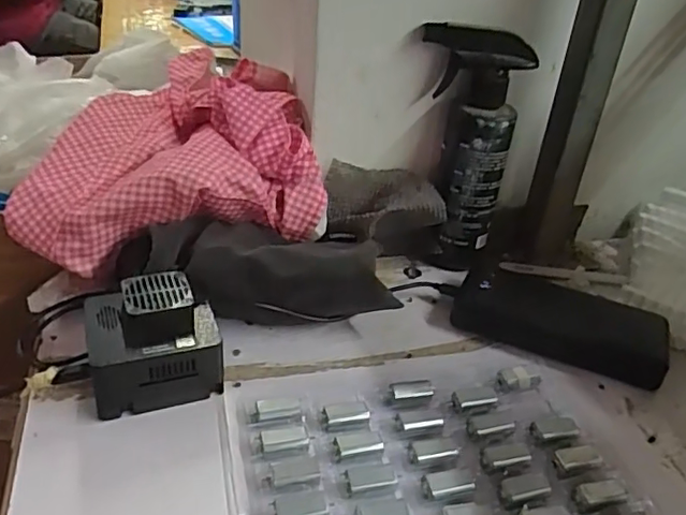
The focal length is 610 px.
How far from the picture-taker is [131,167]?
1.573ft

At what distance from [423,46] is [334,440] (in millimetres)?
306

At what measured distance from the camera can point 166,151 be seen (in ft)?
1.607

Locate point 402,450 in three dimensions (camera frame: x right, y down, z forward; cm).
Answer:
(3.5, 11.5, 36.7)

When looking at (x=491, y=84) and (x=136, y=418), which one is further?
(x=491, y=84)

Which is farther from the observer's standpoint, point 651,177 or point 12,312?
point 651,177

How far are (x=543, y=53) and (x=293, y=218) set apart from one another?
0.245 meters

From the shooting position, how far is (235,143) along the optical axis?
48.9 centimetres

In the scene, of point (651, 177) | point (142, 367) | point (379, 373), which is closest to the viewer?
point (142, 367)

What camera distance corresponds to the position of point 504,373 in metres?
0.429

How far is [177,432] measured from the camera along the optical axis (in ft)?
1.232

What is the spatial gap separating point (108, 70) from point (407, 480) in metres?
0.590

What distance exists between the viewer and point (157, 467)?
13.91 inches

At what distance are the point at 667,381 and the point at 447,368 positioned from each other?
162 mm

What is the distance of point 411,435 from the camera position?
37.7cm

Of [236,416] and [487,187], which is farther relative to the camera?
[487,187]

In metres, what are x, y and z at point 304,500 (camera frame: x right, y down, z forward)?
(-0.021, 0.131, 0.331)

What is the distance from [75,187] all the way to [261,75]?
185mm

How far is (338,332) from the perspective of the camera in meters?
0.466

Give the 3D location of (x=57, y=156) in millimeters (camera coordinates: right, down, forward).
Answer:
(-229, -81, 491)

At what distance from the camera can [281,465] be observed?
35.0cm

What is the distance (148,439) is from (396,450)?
0.149 meters

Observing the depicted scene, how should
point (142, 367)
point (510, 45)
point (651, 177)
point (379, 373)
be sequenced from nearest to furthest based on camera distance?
point (142, 367) < point (379, 373) < point (510, 45) < point (651, 177)
